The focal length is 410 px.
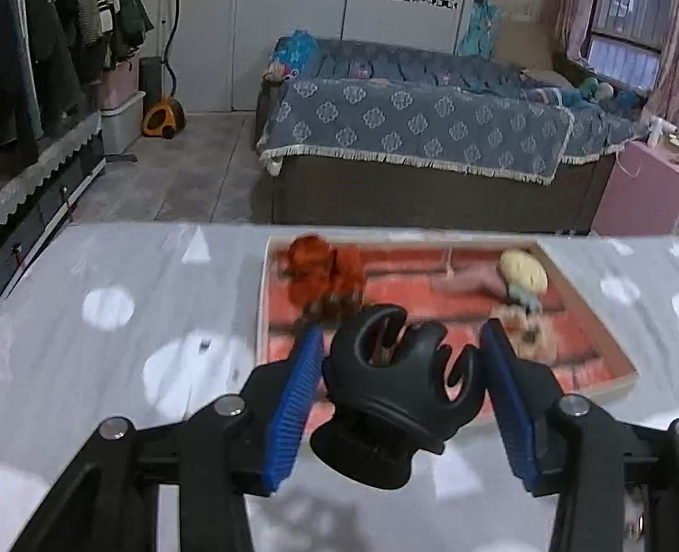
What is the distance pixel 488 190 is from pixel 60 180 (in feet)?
7.124

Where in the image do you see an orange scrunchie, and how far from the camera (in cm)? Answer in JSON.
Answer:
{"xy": [326, 271], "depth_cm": 41.1}

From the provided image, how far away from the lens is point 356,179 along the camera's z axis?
1.630 m

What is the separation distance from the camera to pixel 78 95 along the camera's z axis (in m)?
1.338

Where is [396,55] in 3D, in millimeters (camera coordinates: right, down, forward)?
(422, -1761, 2898)

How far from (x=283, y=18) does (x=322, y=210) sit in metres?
2.209

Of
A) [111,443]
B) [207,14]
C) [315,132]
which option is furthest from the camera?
[207,14]

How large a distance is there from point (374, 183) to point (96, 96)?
2035 mm

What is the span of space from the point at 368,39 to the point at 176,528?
11.736 feet

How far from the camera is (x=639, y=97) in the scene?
209.8 centimetres

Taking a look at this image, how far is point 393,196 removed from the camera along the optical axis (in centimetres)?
169.9

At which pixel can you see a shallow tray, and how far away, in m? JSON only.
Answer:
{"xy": [616, 357], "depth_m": 0.331}

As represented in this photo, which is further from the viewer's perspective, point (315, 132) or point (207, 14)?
point (207, 14)

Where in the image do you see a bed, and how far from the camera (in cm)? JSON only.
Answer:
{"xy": [418, 132], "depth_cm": 152.6}

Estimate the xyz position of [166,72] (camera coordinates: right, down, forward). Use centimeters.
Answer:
(-147.7, -157.4, 280.1)

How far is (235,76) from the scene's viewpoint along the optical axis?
3.128 m

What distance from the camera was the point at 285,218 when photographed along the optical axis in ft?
5.670

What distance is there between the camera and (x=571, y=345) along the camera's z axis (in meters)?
0.377

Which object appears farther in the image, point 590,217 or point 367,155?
point 590,217

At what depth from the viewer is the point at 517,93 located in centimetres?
237.4
